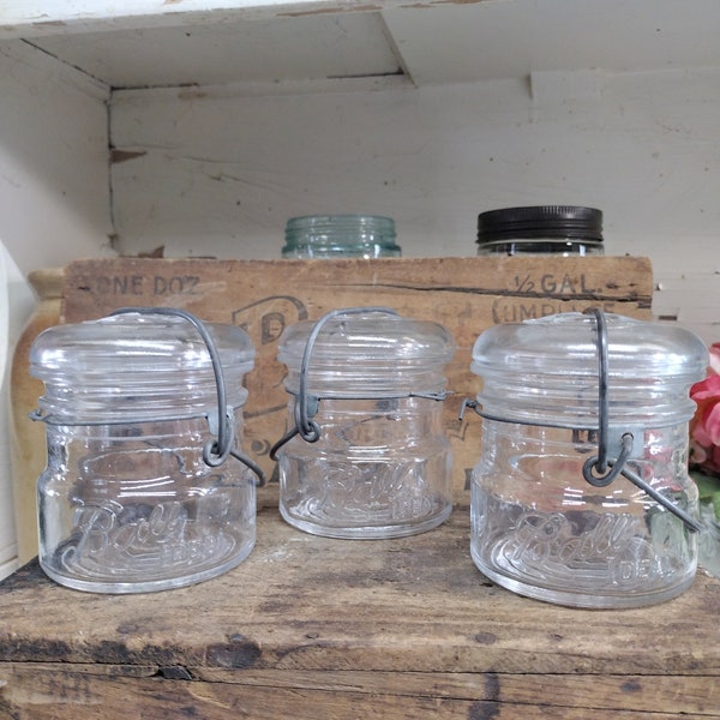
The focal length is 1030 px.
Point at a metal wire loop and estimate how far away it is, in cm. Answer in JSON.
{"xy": [625, 439], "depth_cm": 35.0}
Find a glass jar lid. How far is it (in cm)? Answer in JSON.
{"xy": [571, 372], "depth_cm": 36.8}
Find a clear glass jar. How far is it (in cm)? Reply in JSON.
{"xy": [557, 448], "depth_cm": 38.9}
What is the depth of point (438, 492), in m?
0.441
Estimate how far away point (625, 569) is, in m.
0.371
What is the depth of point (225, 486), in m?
0.407
